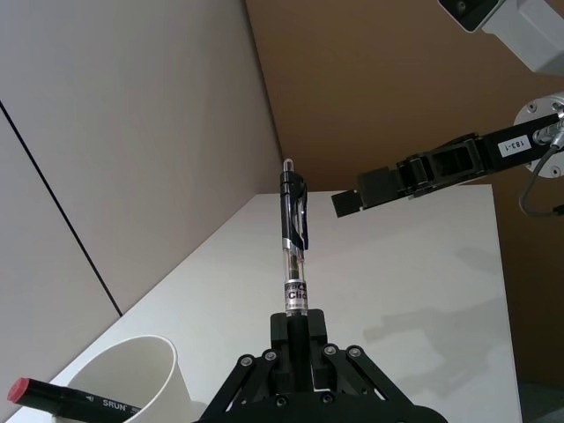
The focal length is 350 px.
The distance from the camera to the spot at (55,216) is 44.9 centimetres.
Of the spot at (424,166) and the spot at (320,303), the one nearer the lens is the spot at (424,166).
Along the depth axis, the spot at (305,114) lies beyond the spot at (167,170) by 23.9 centimetres.
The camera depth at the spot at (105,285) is 51.0 centimetres.
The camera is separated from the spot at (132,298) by 55.0 centimetres.
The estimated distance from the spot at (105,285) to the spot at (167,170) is 21.9 centimetres.
